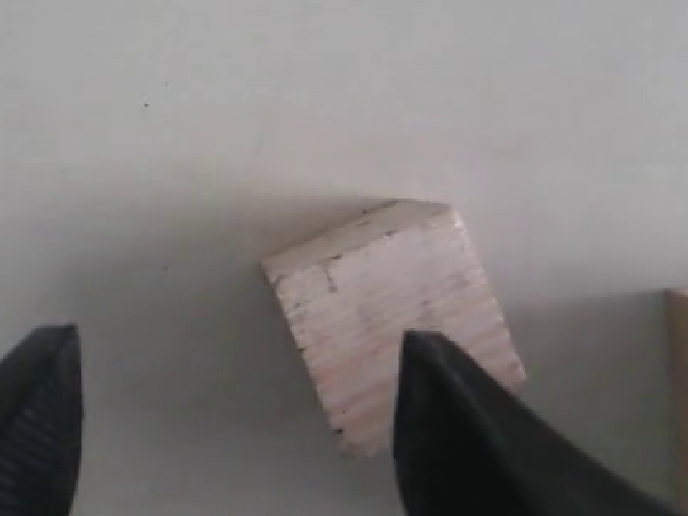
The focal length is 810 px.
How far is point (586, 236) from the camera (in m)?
0.25
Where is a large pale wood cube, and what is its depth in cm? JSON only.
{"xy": [398, 271], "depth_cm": 20.2}
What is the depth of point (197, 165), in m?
0.25
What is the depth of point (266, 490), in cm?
24.9
